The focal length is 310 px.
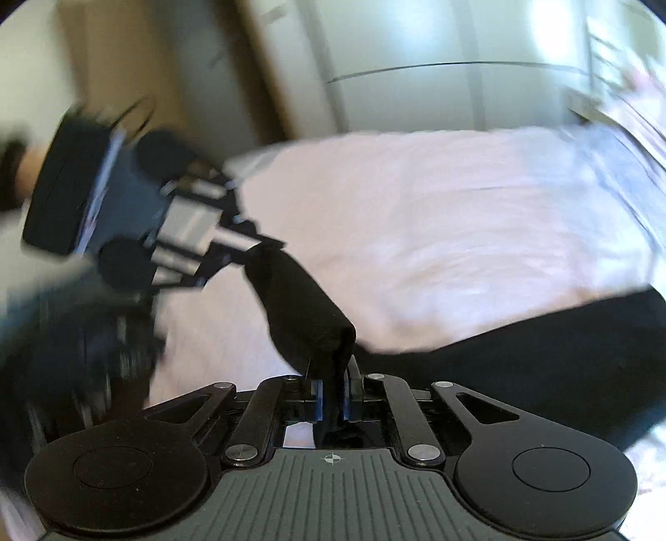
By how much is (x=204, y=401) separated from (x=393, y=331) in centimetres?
37.3

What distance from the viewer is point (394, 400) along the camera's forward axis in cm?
8.2

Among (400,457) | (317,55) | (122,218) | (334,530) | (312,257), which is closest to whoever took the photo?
(334,530)

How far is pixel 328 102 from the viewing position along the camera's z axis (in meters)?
1.643

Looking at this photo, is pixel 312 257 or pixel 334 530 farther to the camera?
pixel 312 257

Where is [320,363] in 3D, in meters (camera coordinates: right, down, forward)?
(-0.001, 0.027, 0.114)

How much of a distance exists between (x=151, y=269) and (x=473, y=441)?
0.762ft

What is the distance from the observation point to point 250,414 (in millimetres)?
74

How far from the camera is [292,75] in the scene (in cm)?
156.2

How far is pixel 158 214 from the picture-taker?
0.199m

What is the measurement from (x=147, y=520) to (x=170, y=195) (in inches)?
8.28

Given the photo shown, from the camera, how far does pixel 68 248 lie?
0.485 feet

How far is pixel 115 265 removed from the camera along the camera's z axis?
0.194 m

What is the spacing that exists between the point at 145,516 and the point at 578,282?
1.856 feet

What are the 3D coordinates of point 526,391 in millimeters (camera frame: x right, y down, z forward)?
(202, 100, 250)

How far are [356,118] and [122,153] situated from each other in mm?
1808

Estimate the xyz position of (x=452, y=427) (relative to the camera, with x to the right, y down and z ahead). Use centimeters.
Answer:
(3.4, 3.6, 7.1)

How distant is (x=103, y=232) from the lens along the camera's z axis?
0.178m

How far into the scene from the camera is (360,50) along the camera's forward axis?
137.3cm

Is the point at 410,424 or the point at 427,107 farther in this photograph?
the point at 427,107

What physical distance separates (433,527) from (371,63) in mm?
1934

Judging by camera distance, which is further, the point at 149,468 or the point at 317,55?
the point at 317,55

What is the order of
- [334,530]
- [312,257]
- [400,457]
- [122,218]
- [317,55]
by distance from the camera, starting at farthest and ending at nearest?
[317,55] > [312,257] > [122,218] > [400,457] > [334,530]
